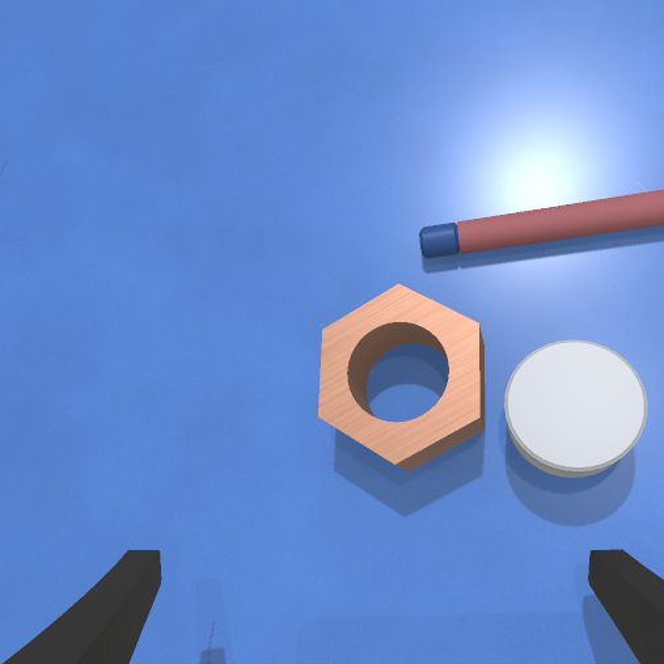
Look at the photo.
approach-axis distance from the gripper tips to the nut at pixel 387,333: 4 centimetres
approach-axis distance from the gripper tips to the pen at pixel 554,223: 4 centimetres
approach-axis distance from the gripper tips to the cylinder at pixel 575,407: 1 centimetre
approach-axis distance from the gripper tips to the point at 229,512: 4 centimetres
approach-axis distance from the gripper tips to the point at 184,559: 4 centimetres
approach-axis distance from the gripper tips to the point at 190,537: 4 centimetres
